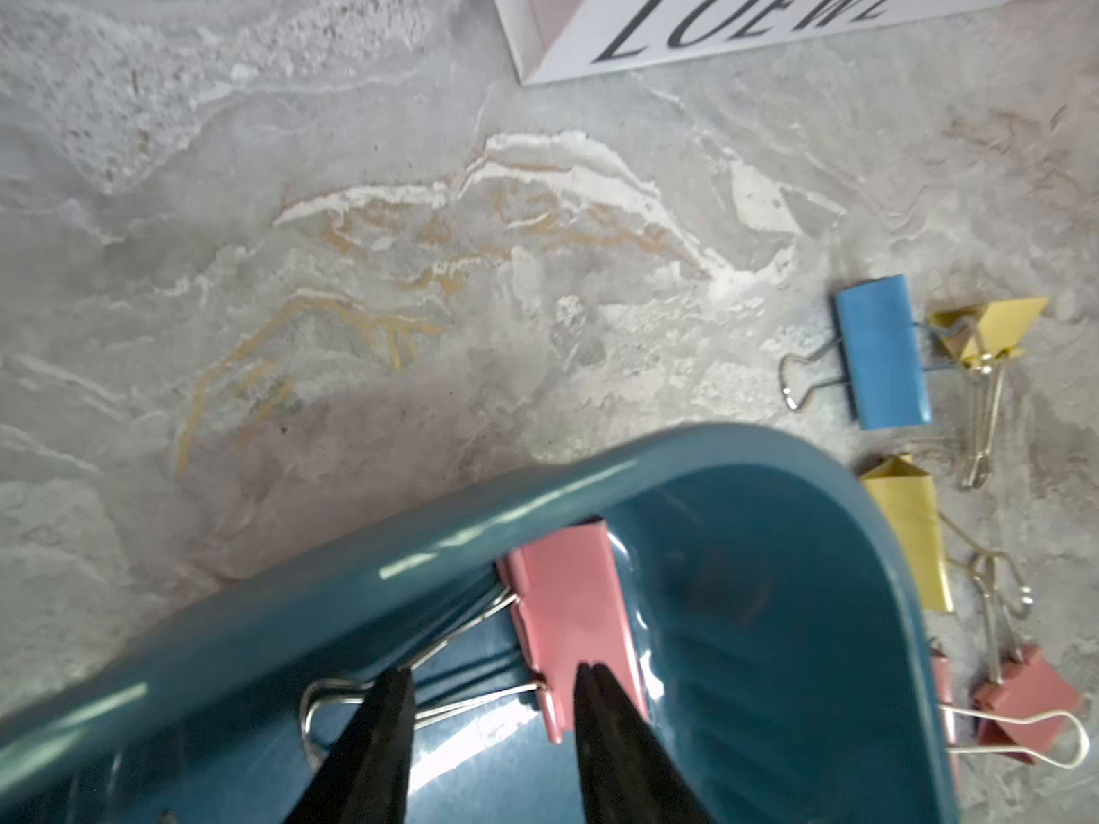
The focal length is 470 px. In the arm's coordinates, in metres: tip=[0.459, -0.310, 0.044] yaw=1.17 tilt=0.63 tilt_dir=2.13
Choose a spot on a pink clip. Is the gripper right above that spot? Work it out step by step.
Pink clip: at (567, 603)
Spot straight below the gripper: (462, 643)
Gap right in the picture ≈ 0.022 m
Gap up in the picture ≈ 0.009 m
Picture right, in the arm's axes = (cos(yaw), sin(yaw)) = (cos(1.17), sin(1.17)) = (0.390, 0.921)
Picture up, in the arm's axes = (-sin(yaw), cos(yaw)) = (-0.921, 0.390)
Move = gap right × picture right + gap up × picture up = 0.022 × (0.390, 0.921) + 0.009 × (-0.921, 0.390) = (0.000, 0.024) m
New position = tip + move = (0.459, -0.310) + (0.000, 0.024) = (0.459, -0.286) m
Length of the move = √(0.000² + 0.024²) = 0.024 m
Lined up (within 0.02 m)? 0.024 ≥ 0.02, so no
